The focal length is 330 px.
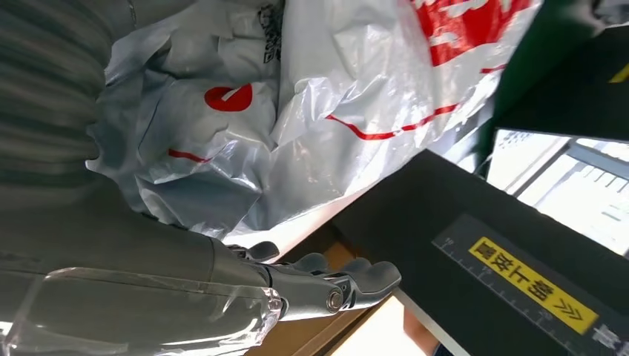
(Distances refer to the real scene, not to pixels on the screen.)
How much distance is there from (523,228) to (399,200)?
0.346 ft

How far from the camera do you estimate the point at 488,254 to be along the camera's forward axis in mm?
272

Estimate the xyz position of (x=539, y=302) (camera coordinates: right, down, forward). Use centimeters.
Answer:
(16.7, 9.3, 24.3)

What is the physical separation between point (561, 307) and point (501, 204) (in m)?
0.089

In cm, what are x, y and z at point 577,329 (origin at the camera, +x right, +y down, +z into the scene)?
(18.3, 10.6, 22.8)

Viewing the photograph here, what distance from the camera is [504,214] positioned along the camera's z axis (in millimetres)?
285

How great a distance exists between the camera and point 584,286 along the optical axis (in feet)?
0.787

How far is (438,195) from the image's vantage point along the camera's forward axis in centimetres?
31.4

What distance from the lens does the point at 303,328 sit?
0.310 meters

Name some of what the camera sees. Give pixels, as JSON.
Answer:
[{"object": "package", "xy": [333, 89]}]

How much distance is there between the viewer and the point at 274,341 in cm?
30.6

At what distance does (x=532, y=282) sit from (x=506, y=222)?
0.169ft

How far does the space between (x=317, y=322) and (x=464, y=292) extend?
13.3 cm

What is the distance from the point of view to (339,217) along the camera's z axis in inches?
13.08

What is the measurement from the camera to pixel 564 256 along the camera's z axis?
0.833ft
